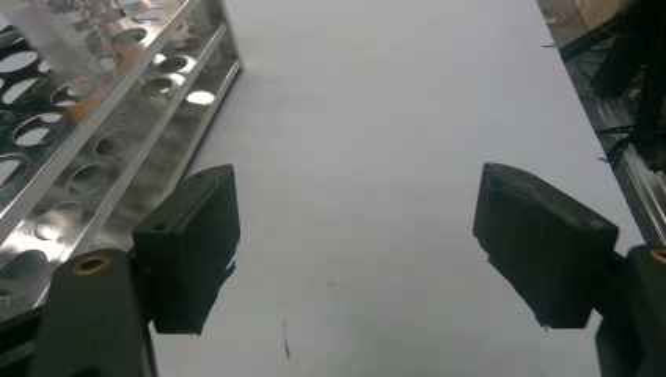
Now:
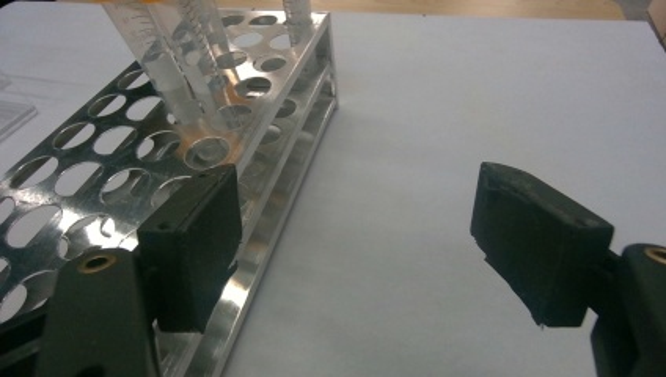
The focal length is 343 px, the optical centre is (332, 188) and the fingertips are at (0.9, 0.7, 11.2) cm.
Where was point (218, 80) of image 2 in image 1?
[93, 31]
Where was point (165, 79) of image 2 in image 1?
[40, 36]
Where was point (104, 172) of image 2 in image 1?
out of view
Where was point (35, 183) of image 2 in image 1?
out of view
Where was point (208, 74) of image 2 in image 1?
[85, 29]
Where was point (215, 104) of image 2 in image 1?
[90, 52]
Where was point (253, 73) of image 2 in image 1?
[132, 25]
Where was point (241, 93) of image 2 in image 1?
[117, 42]
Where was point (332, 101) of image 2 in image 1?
[235, 62]
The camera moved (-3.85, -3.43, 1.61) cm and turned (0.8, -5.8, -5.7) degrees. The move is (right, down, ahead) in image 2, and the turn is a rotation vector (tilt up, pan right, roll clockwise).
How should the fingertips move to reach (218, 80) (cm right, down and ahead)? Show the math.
Same point in image 1: (93, 31)
Lens distortion: small
Corrected for the turn = (93, 31) rotated by (-0.8, 5.8, 5.7) degrees = (158, 26)
Shift in x = 158 − 218 = -60 px
Pixels from centre = 158 − 332 = -174 px
Depth = (focal length × move right − pixels from centre × move ahead) / shift = (343 × (-3.85) − (-174) × 1.61) / (-60) = (-1320.55 − (-280.14)) / (-60) = -1040.41 / (-60) = 17.3 cm
Right of the camera = (x − centre x) × depth / focal length = (218 − 332) × 17.3 / 343 = -5.7 cm
Down from the camera = (y − centre y) × depth / focal length = (80 − 188) × 17.3 / 343 = -5.4 cm
Offset = (right, down, depth) − fingertips = (-5.7, -5.4, 17.3) − (0.9, 0.7, 11.2) = (-6.6, -6.1, 6.1) cm
Is that point where the fingertips would close? no
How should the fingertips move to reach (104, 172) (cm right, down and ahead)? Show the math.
Same point in image 1: out of view, so can't triangulate
Estimated depth ≈ 13.9 cm
Right of the camera ≈ -9.4 cm
Down from the camera ≈ -0.7 cm
Offset = (right, down, depth) − fingertips = (-9.4, -0.7, 13.9) − (0.9, 0.7, 11.2) = (-10.3, -1.4, 2.7) cm
Is that point where the fingertips would close? no
